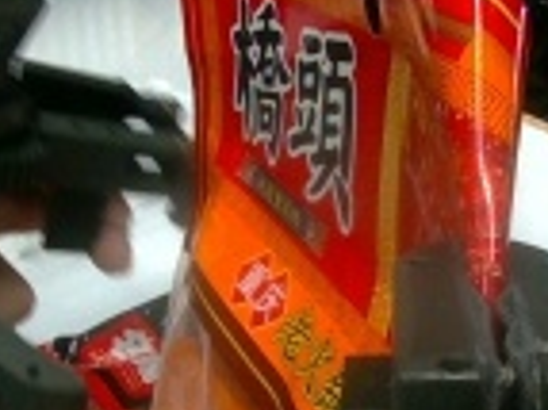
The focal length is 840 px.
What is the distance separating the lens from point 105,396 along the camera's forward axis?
0.340 m

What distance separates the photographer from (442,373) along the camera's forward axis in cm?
7.4

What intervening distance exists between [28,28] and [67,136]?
3.1 cm

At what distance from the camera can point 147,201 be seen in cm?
49.7

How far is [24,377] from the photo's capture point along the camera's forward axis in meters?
0.191

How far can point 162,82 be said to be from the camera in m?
0.614

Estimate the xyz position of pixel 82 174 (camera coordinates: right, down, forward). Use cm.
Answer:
(-5.6, -0.9, 26.1)

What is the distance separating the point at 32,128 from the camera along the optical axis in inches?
10.16

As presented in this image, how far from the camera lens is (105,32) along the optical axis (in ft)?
1.920

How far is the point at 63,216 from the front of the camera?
0.278 meters

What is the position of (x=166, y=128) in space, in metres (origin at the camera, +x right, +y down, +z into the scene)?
(-0.034, -0.025, 0.288)

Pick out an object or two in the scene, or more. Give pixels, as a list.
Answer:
- bag (331, 120)
